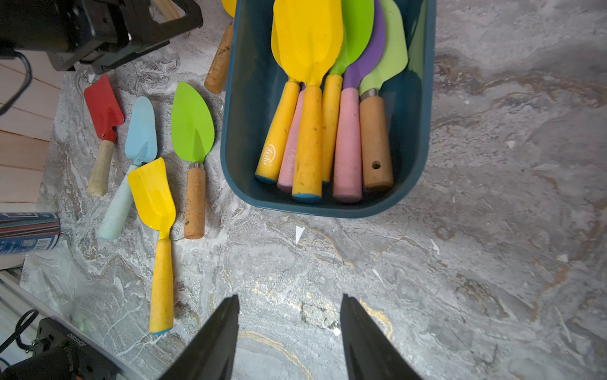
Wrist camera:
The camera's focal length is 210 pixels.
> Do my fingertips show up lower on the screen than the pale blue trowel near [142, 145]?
yes
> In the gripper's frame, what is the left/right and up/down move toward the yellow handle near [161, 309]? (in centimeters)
15.6 centimeters left, then 14.6 centimeters down
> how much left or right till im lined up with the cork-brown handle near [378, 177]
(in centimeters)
6.9 centimeters right
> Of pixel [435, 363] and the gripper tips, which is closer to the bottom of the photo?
pixel [435, 363]
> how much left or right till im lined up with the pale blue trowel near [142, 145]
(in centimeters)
22.4 centimeters left
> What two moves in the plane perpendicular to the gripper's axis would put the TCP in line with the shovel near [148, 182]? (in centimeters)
19.6 centimeters left, then 3.6 centimeters down
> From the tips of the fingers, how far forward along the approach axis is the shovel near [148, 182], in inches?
about 7.8 inches
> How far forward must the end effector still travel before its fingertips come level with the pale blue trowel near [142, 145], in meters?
about 0.245 meters
